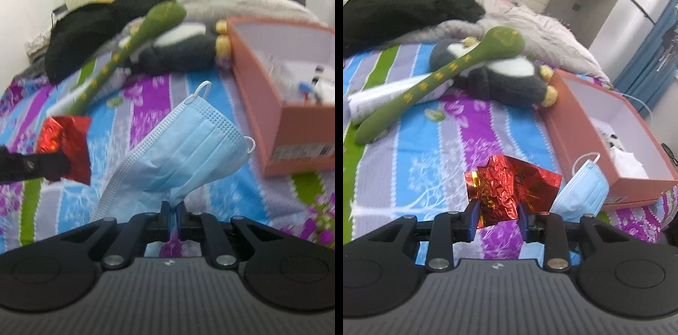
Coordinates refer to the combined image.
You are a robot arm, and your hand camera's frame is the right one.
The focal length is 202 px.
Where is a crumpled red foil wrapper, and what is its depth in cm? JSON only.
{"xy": [512, 187], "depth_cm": 15.3}
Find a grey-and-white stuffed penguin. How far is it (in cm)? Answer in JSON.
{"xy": [502, 80], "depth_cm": 41.8}
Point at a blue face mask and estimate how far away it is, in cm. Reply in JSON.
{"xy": [583, 195], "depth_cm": 21.8}
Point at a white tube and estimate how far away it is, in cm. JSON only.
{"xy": [385, 99], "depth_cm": 31.6}
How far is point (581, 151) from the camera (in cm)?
36.3
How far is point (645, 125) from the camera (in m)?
0.488
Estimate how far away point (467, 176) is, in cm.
16.1
